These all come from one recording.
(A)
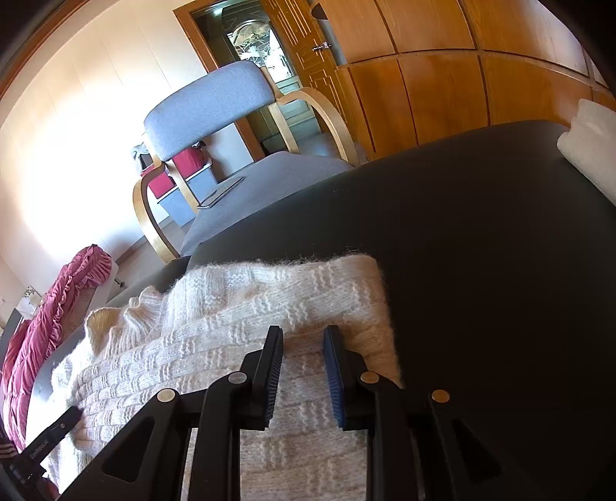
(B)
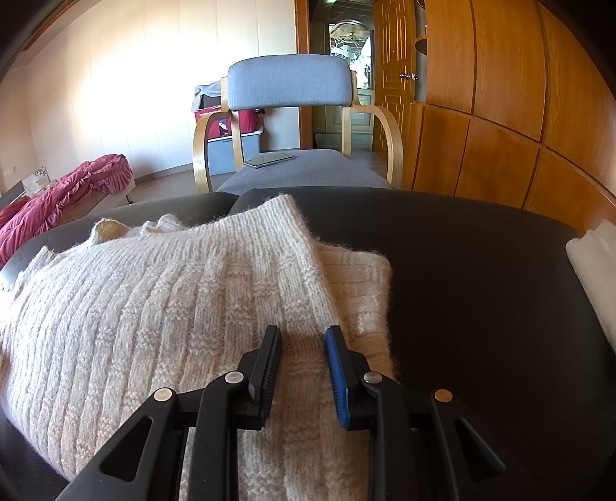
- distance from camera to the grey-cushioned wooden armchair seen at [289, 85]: 0.668 m
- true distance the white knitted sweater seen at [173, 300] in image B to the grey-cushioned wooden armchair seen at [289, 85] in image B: 0.877 m
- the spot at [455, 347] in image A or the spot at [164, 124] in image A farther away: The spot at [164, 124] in image A
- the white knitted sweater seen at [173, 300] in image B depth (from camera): 0.124 m
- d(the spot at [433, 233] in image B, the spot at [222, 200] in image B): 0.299 m
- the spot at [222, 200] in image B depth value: 0.337 m
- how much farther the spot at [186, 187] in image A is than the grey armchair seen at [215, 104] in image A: 0.145 m
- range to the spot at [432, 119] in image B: 0.916 m
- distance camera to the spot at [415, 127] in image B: 1.093 m
